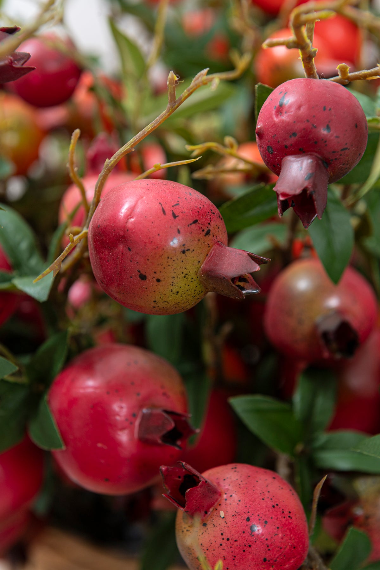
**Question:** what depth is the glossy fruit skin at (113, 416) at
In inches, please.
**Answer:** 10.9 inches

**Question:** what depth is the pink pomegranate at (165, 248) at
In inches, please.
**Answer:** 9.0 inches

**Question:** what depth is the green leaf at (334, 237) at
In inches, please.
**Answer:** 11.6 inches

